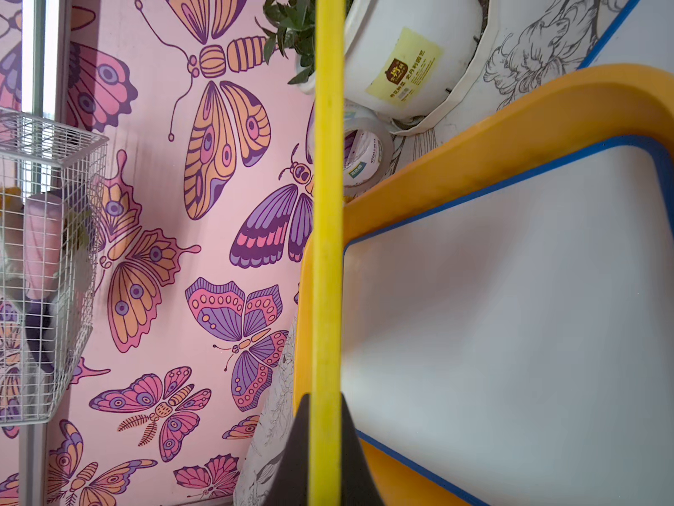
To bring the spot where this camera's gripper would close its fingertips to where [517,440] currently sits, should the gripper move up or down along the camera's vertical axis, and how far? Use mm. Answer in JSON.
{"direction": "down", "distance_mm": 67}

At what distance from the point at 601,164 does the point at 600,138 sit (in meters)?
0.014

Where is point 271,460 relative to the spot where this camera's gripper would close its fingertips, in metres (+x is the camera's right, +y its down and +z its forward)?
(-0.126, 0.329, 0.460)

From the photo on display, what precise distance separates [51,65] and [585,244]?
508 millimetres

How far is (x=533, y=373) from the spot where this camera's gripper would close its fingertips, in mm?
167

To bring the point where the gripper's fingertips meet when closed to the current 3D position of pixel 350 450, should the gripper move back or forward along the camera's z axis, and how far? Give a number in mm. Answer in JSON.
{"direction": "back", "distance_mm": 27}

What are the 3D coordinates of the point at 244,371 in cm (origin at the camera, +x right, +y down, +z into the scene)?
(-20.0, 23.5, 60.0)

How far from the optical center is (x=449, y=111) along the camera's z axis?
0.308m

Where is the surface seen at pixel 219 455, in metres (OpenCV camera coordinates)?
(-0.285, 0.452, 0.672)

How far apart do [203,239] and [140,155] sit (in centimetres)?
14.2

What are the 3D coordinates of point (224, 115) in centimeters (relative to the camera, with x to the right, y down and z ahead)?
(-16.4, -18.6, 39.8)

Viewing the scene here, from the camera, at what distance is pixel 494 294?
0.223 meters

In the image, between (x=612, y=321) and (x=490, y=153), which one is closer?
(x=612, y=321)

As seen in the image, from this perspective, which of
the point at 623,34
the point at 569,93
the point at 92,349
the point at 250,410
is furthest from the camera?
the point at 250,410

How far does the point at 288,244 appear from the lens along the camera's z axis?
518 mm

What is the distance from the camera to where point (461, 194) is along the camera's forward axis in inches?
10.08

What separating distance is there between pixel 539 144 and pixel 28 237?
396 mm

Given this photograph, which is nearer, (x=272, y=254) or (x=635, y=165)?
(x=635, y=165)

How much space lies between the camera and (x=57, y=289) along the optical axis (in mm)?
263

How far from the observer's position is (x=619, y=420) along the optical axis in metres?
0.161

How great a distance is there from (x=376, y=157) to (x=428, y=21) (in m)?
0.155

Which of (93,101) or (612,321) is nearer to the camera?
(612,321)

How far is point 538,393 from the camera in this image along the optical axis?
0.628 ft

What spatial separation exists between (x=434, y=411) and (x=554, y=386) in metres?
0.101

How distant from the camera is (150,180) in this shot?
0.395 metres

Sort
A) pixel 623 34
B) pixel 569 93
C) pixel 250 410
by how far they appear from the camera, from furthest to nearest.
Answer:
pixel 250 410
pixel 623 34
pixel 569 93

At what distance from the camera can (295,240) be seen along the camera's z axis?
1.711 ft
